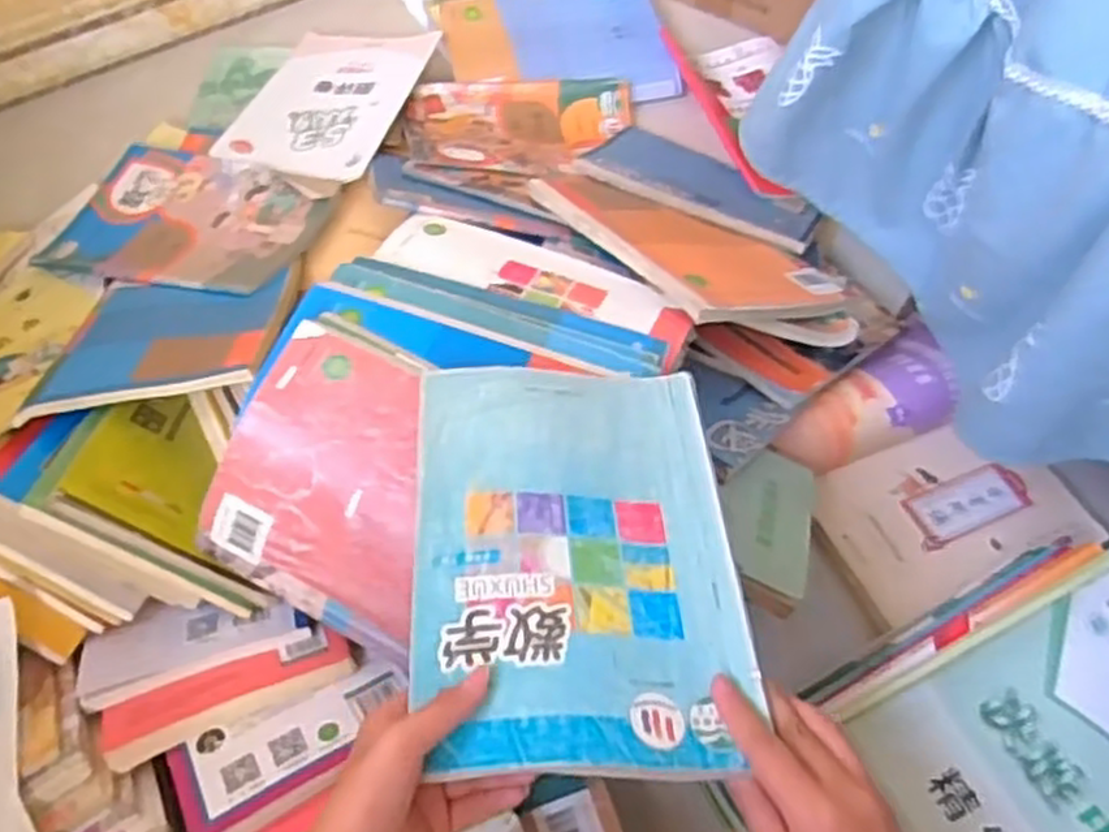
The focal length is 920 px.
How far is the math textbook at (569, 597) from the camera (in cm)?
52.9
